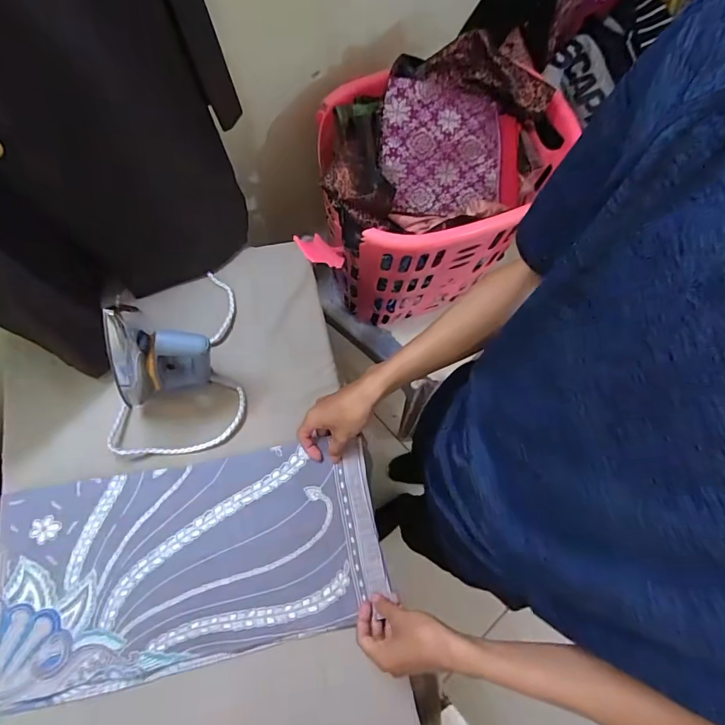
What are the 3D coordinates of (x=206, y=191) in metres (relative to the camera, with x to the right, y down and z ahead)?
(-0.229, -0.251, 0.629)

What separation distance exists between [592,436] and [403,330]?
0.779 m

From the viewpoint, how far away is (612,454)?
0.966ft

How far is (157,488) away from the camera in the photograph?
0.568 meters

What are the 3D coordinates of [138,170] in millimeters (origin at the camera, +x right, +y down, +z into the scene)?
(-297, -255, 566)

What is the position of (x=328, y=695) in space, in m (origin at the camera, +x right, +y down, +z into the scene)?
(-0.050, 0.473, 0.622)

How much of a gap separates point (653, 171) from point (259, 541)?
0.546 meters

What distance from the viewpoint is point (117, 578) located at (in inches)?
20.78

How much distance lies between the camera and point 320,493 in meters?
0.584

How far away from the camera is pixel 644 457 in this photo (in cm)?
26.8

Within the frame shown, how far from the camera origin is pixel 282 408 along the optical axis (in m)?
0.625

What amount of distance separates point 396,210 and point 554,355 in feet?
1.517

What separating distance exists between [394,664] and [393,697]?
209mm

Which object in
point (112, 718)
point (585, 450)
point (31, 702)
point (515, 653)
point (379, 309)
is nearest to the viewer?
point (585, 450)

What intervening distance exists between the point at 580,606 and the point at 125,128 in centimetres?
68.1

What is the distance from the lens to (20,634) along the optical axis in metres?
0.512

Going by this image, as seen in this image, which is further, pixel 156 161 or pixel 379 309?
pixel 379 309

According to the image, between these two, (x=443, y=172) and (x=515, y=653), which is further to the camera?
(x=443, y=172)

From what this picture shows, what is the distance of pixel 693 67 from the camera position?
0.205m

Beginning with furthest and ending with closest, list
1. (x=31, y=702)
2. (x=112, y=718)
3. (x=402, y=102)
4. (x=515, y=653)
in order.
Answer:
(x=402, y=102), (x=112, y=718), (x=31, y=702), (x=515, y=653)

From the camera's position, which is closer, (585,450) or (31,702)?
(585,450)

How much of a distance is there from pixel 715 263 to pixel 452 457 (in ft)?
1.231

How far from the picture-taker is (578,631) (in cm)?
37.4
